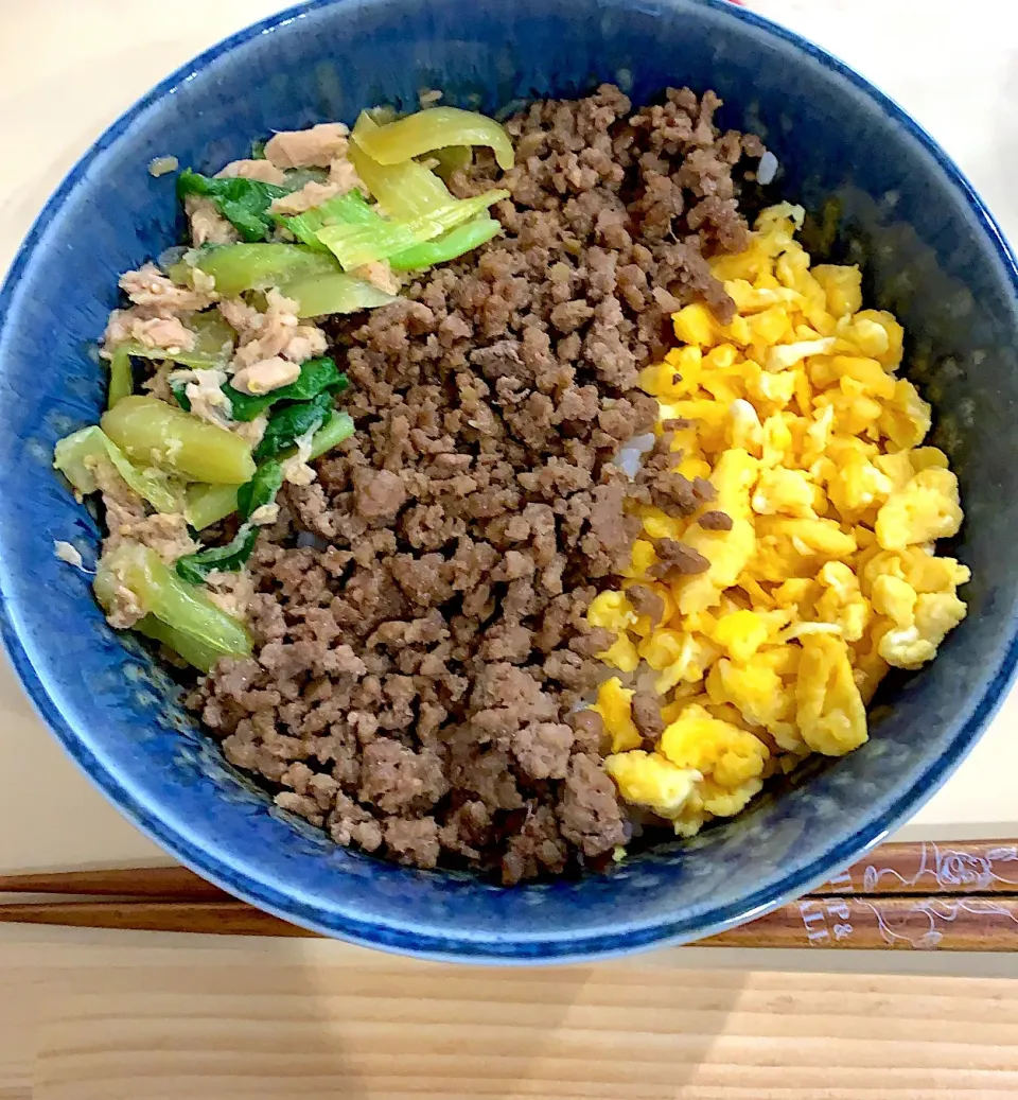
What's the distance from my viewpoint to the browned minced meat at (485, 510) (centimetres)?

22.4 centimetres

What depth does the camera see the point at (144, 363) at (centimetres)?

23.3 centimetres

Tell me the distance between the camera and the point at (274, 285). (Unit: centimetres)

23.1 centimetres

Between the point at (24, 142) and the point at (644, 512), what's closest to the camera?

The point at (644, 512)

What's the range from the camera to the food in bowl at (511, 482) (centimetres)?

22.8 centimetres

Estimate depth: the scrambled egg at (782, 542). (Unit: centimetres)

22.5 centimetres

